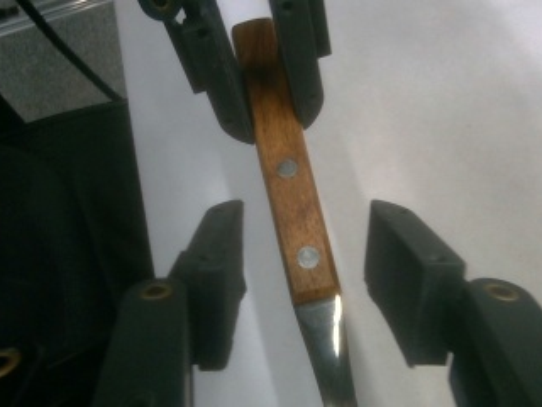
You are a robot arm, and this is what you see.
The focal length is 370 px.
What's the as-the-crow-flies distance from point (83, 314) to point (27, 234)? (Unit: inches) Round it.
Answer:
Around 2 inches.
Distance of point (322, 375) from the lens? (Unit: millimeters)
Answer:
Maybe 91 millimeters.
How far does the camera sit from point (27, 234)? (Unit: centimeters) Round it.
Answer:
About 20 centimeters from the camera.
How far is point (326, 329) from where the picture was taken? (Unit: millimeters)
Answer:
About 93 millimeters from the camera.
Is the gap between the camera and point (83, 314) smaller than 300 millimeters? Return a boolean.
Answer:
True
